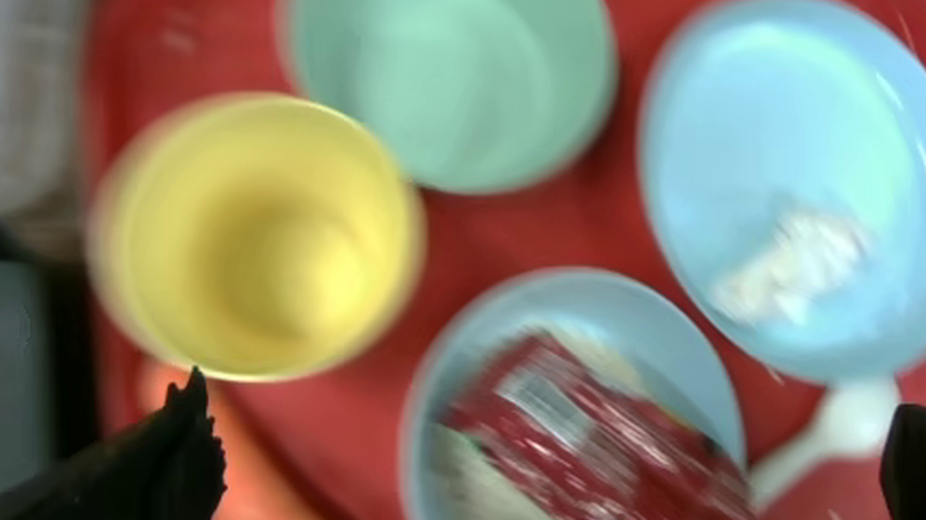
Determine the left-right offset of the bowl at (447, 29) from the fingertips.
a) left 0.044 m b) right 0.044 m
=> a
Along the gripper's forward direction, how far do the fingertips have left to the bowl at (447, 29)?
a) 0.370 m b) 0.232 m
=> b
